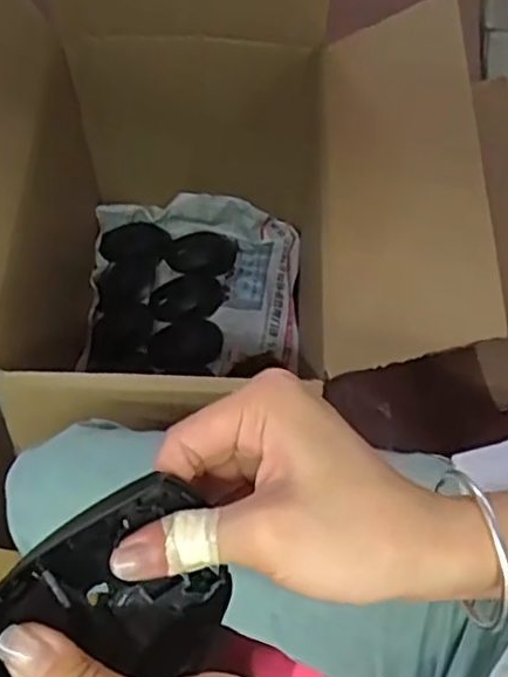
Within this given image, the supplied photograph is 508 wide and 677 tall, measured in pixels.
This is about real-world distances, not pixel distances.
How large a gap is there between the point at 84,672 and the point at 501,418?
2.405 ft

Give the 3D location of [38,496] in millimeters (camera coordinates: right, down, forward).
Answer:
(-156, 114, 512)

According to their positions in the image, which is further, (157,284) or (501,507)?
(157,284)

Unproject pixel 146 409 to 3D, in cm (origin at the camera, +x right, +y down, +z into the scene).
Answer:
(-10.2, 6.8, 67.9)

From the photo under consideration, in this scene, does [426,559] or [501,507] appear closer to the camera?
[426,559]

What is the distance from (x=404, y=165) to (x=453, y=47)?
0.604ft

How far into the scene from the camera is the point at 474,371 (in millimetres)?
875

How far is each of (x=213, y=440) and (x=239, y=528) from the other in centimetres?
3.6

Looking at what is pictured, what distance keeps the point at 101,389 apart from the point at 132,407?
34mm

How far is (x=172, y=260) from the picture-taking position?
113.4 centimetres

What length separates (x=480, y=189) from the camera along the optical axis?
2.196ft

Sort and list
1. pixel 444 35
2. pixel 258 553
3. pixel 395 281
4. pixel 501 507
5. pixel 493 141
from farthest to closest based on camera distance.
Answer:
1. pixel 493 141
2. pixel 444 35
3. pixel 395 281
4. pixel 501 507
5. pixel 258 553

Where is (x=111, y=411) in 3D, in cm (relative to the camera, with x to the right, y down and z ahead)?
(-13.6, 7.1, 68.3)

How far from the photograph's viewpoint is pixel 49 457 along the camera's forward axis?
0.54m

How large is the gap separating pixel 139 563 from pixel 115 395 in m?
0.45

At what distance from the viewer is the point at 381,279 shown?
66.7 centimetres

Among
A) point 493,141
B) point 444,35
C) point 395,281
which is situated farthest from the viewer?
point 493,141

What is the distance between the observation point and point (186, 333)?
106.9cm

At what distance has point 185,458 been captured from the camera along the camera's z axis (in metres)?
0.26

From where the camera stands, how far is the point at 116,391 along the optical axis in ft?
2.20

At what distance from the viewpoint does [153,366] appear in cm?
103.4

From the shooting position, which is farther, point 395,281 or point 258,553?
point 395,281

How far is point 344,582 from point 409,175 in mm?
522
